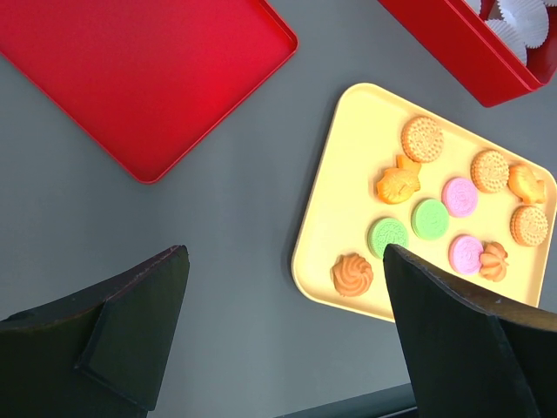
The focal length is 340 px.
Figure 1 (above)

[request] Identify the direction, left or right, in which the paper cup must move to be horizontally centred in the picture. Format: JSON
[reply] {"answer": "left"}
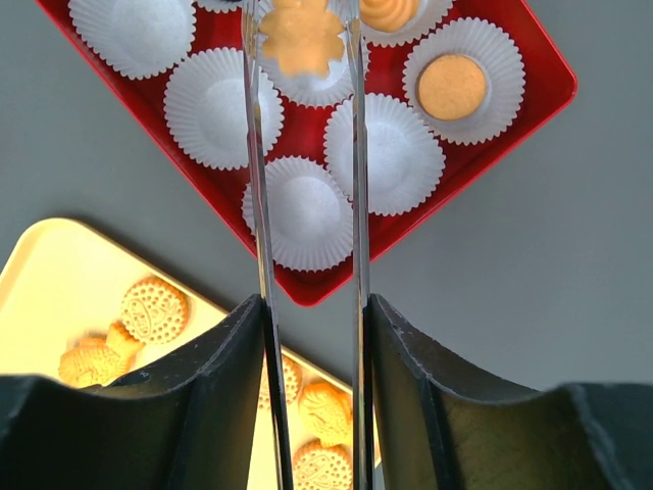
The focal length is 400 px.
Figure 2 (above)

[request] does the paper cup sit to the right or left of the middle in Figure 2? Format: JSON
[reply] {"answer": "right"}
